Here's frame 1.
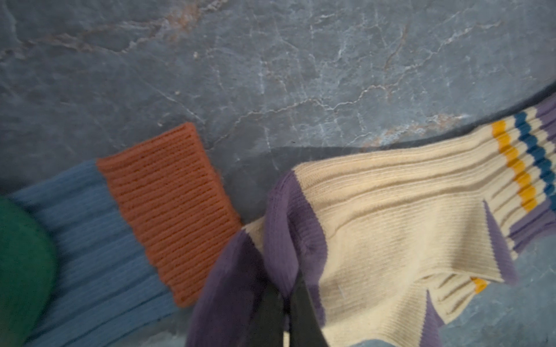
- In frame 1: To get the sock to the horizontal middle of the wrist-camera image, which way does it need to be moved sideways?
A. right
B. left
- A
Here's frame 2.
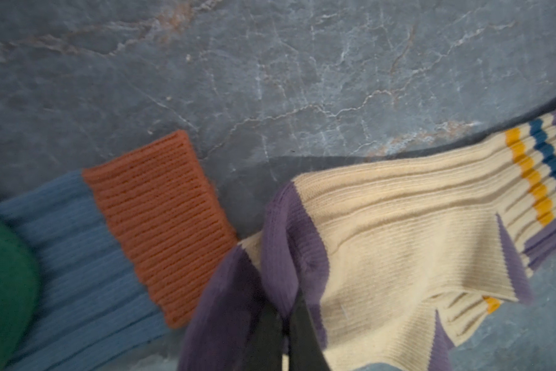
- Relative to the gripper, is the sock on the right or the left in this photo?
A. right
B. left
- B
